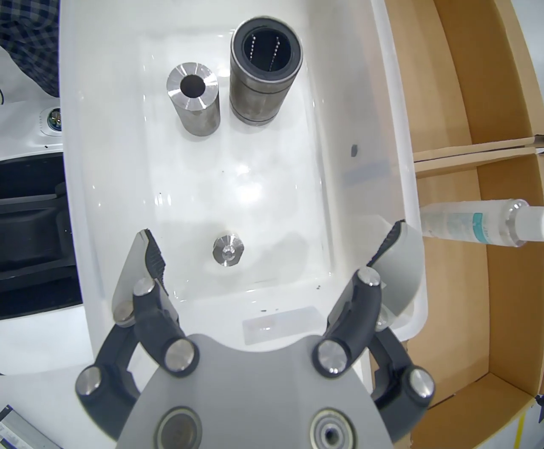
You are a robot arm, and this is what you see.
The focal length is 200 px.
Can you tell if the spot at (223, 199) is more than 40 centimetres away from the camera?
no
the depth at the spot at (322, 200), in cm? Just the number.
21.8
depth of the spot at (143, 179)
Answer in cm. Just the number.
19.0
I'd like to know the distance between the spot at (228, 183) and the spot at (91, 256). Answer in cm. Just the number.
12.5
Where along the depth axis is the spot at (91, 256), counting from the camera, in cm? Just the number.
10.3
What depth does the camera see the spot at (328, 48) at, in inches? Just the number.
7.0
